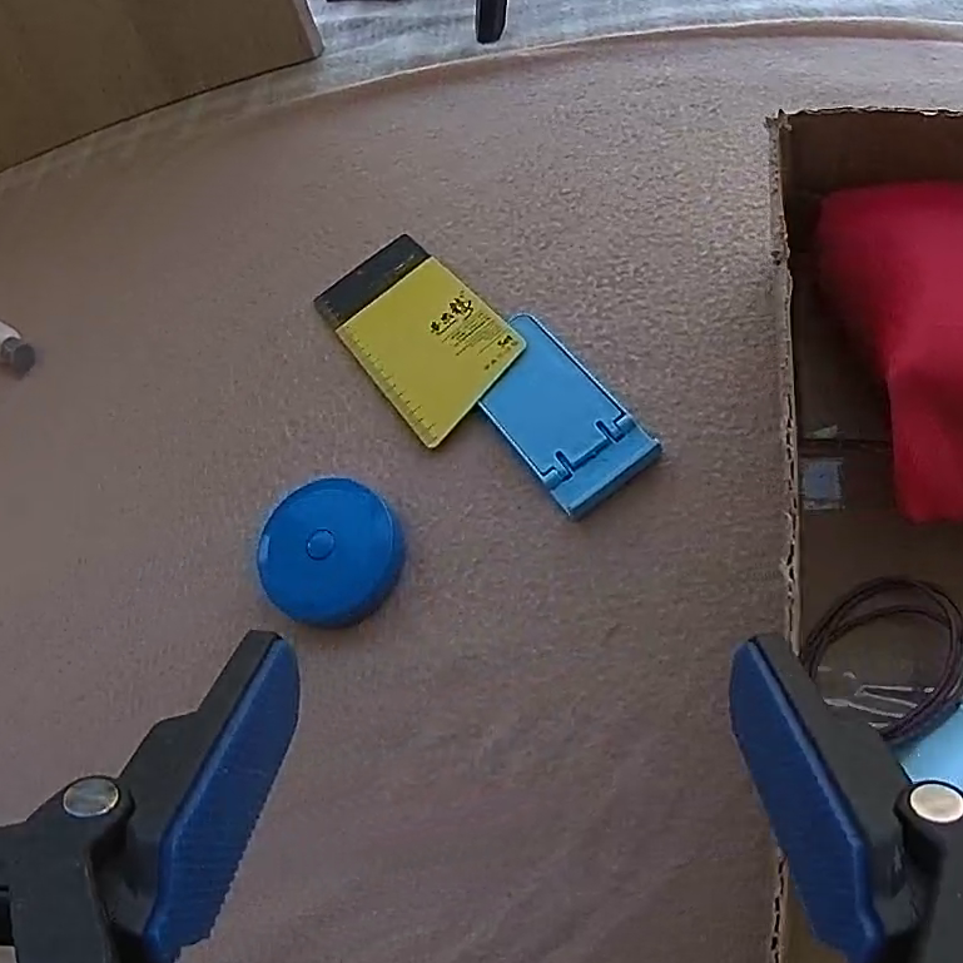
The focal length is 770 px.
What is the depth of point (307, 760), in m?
0.224
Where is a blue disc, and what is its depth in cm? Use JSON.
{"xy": [329, 550], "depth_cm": 24.2}
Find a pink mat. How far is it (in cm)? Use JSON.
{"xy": [507, 829], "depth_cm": 20.1}
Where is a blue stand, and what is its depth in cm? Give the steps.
Location: (570, 432)
Edge pixels: (516, 454), (596, 376)
Size in pixels = sqrt((596 - 516)**2 + (454 - 376)**2) = 112 px
Real size ~ 3.7 cm
Depth = focal length * real size / size in pixels = 770 * 3.7 / 112 = 25.4 cm
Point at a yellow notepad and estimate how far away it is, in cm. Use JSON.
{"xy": [427, 339], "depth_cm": 28.4}
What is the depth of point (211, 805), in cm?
7.7
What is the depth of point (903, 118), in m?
0.207
